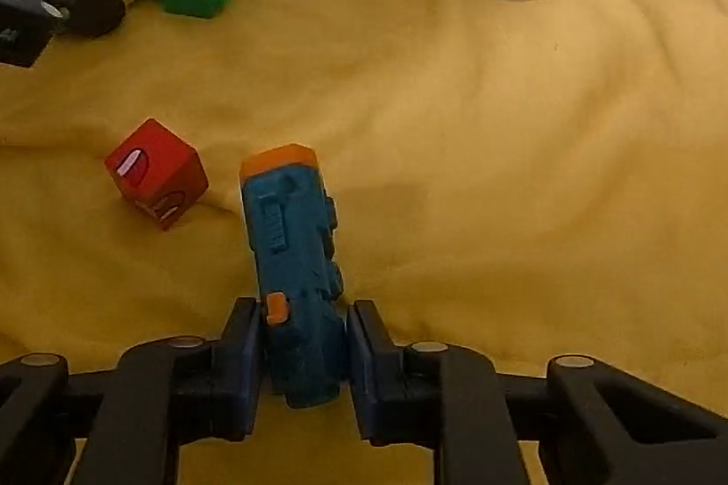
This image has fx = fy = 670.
<question>If you kept only the pixel columns with index above width / 2, would the part of the yellow cloth located at (601, 167) still be visible?</question>
<answer>Yes</answer>
<question>Is the strip of image to the left of the yellow cloth located at (601, 167) wider than the strip to its right?</question>
<answer>Yes</answer>
